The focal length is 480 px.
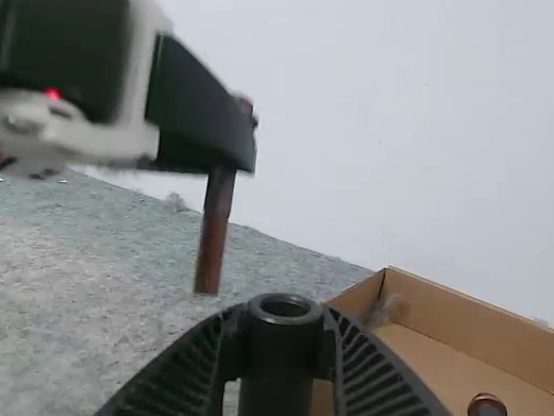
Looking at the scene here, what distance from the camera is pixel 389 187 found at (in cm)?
46.0

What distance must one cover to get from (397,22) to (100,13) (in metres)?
0.389

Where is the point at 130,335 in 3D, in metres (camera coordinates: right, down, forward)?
(-0.092, 0.080, 0.308)

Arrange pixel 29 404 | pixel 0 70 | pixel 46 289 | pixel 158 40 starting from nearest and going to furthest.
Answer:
pixel 0 70
pixel 158 40
pixel 29 404
pixel 46 289

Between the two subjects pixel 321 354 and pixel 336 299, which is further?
pixel 336 299

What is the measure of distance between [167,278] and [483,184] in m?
0.285

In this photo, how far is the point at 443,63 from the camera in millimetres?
417

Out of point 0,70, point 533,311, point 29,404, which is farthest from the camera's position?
point 533,311

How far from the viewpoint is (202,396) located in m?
0.090

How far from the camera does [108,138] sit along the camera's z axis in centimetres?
9.7

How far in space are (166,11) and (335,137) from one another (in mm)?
246

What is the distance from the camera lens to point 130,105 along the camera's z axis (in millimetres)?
101

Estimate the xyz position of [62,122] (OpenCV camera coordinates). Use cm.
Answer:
(-3.8, -1.5, 8.9)

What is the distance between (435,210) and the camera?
1.452 feet

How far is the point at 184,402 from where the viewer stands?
88 mm

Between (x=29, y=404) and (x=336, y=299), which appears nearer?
(x=29, y=404)

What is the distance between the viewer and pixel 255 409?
12.0 centimetres

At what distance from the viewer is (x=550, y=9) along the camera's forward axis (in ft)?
1.218

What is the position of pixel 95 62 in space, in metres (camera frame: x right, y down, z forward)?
(-0.034, -0.027, 0.093)

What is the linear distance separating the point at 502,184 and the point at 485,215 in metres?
0.031

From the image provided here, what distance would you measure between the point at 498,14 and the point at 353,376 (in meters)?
0.392

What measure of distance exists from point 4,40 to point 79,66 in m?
0.012

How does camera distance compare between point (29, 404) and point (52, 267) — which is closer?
point (29, 404)
